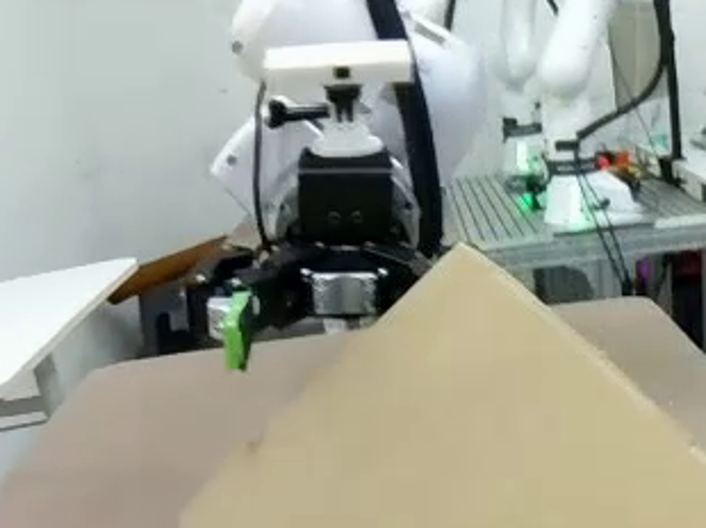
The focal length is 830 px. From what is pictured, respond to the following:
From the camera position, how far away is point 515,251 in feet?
5.546

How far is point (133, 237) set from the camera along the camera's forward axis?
3.295m

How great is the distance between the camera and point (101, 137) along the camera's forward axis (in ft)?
10.424

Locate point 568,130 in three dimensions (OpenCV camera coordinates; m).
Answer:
(0.479, -0.310, 1.814)

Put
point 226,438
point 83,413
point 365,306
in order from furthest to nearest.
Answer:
point 83,413, point 226,438, point 365,306

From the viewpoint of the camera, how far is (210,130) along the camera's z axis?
319.8 centimetres

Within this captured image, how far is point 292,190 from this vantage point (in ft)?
1.497

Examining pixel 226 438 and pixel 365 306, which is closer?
pixel 365 306

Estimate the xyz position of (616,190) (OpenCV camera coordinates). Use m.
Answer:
(0.584, -0.176, 1.785)

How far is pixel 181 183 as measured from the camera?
3248 millimetres

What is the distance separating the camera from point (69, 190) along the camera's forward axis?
302.7cm

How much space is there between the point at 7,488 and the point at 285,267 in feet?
1.186

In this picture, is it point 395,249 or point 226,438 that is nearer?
point 395,249

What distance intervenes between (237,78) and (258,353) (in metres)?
2.507

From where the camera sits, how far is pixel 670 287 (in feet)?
6.037

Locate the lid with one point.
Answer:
(474,508)

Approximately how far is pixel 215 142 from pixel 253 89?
0.253 m

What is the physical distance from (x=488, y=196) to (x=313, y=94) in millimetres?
1828
